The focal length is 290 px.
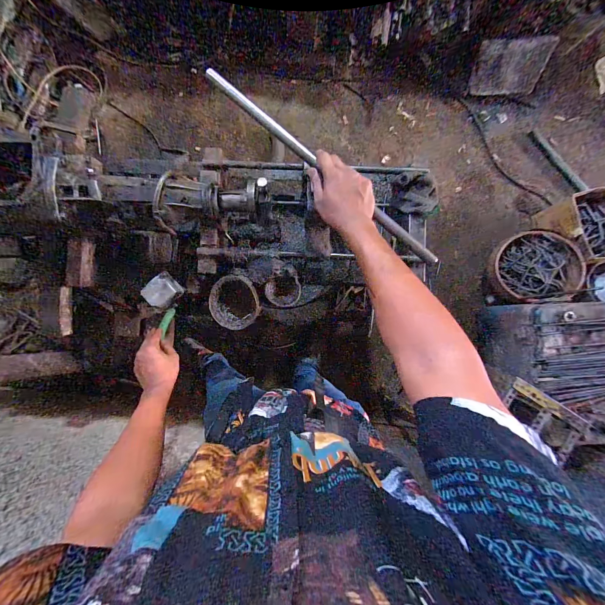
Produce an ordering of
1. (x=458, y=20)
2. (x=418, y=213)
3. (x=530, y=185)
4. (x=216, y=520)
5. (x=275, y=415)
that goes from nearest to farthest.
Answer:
(x=216, y=520) < (x=275, y=415) < (x=418, y=213) < (x=458, y=20) < (x=530, y=185)

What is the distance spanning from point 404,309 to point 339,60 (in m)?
1.523

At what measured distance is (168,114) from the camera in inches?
54.22

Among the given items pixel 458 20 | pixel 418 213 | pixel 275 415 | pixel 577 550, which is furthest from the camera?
pixel 458 20

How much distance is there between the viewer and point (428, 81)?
1.383m

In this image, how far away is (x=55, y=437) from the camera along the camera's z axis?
0.978 metres

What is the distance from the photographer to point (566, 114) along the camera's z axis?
1501 mm

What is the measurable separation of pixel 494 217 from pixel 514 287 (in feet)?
1.252

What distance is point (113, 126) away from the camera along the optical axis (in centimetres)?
134.2

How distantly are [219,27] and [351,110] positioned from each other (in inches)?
26.79

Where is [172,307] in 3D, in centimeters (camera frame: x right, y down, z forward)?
(-31.8, 1.3, 71.2)

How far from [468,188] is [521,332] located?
80.0 centimetres

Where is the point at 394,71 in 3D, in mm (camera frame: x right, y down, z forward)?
(427, -1075, 1352)

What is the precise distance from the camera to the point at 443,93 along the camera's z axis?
4.613ft

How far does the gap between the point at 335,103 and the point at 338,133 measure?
0.144m

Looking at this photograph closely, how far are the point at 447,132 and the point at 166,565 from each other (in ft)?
5.934

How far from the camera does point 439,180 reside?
1489mm

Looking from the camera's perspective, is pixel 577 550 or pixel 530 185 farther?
pixel 530 185

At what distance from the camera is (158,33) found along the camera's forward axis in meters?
1.291

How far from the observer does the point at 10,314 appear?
4.480 ft

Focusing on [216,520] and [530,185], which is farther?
[530,185]

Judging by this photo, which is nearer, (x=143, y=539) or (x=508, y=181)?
(x=143, y=539)

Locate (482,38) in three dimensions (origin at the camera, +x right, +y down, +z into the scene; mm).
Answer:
(782, -1151, 1263)
